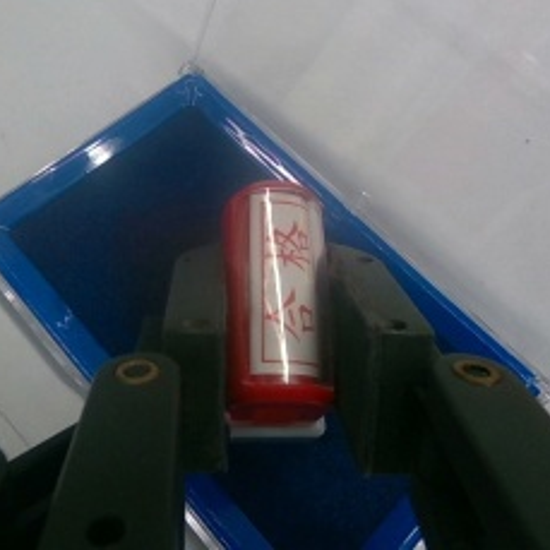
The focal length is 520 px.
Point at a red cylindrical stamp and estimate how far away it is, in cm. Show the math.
Pixel: (272, 222)
Opposite edges: (274, 181), (281, 423)
Span in pixels = sqrt((281 - 274)^2 + (423 - 181)^2) = 242 px
Physical span: about 4.6 cm
Depth = focal length * physical span / span in pixels = 520 * 4.6 / 242 = 9.9 cm
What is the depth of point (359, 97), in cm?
18.2
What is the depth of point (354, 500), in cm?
11.8
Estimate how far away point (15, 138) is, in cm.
16.9
